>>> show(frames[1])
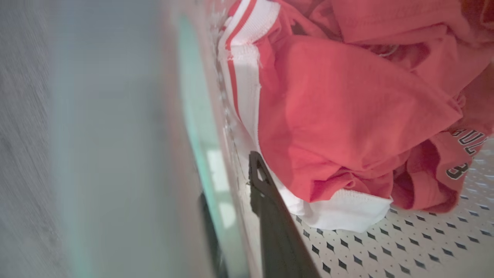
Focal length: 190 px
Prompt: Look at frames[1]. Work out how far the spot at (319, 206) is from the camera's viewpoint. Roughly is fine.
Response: 177mm

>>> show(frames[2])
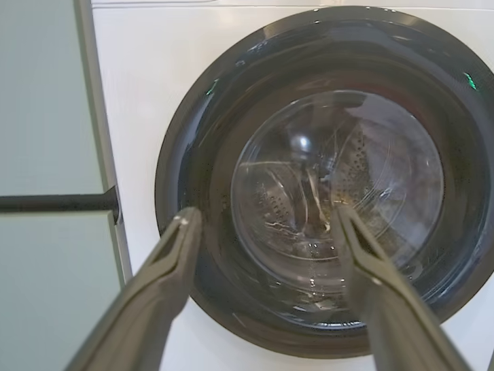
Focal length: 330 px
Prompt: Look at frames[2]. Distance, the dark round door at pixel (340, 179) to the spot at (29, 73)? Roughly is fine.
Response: 422mm

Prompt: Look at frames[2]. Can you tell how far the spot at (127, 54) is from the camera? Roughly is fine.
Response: 401mm

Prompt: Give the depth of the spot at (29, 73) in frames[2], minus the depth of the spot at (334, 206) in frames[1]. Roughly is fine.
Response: 241mm

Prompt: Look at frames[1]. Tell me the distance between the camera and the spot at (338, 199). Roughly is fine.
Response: 172mm

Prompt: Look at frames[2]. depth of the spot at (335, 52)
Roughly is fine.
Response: 383mm

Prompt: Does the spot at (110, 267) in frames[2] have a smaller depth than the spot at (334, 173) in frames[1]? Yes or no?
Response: no

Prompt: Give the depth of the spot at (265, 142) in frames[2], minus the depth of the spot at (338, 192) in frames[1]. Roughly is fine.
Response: 276mm

